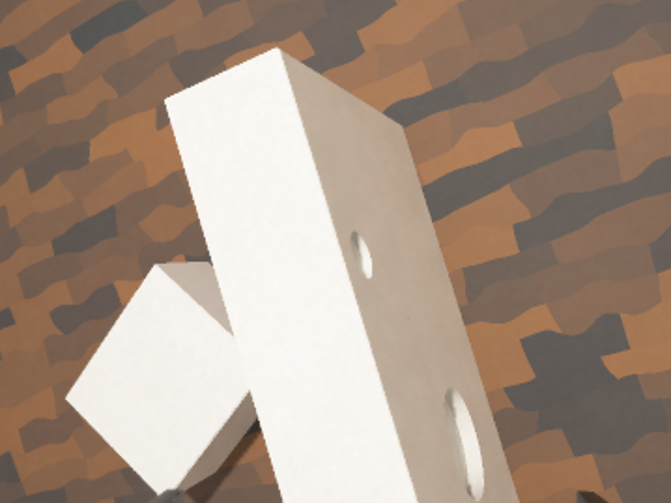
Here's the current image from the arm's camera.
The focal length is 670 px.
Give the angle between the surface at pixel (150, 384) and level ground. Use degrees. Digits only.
0
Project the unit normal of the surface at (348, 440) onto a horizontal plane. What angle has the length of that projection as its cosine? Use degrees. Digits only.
90
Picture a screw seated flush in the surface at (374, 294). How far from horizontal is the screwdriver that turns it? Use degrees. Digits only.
0
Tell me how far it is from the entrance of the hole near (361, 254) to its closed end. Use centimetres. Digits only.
0.3
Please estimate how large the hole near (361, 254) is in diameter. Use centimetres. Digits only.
1.5
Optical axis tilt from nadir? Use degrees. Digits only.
21
